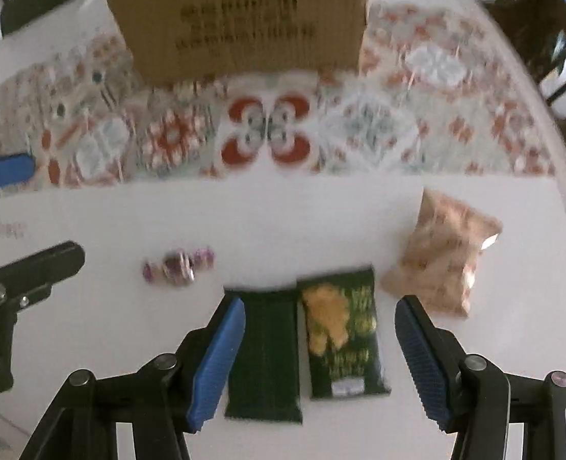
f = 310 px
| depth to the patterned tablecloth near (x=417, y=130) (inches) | 9.9 |
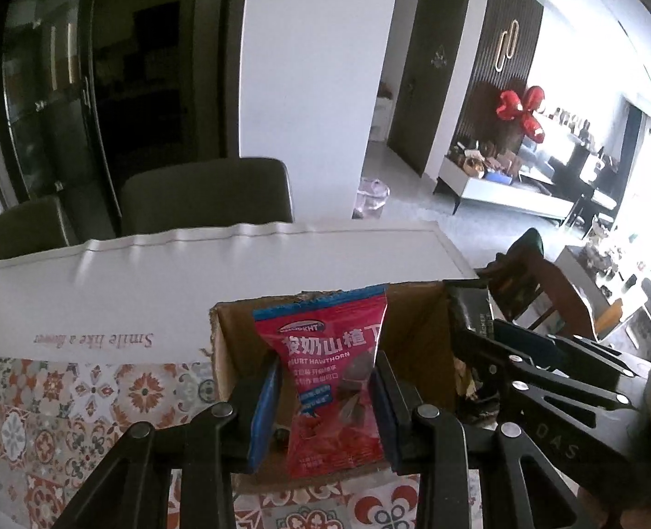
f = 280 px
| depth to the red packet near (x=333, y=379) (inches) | 4.0 |
